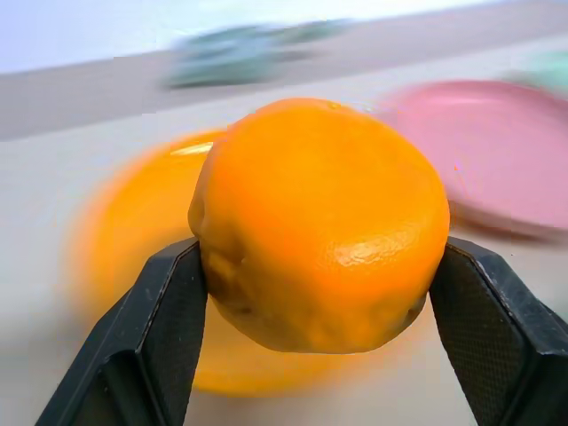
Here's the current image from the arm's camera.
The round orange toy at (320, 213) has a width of 5.9 centimetres.
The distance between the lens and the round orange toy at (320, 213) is 7.3 centimetres.
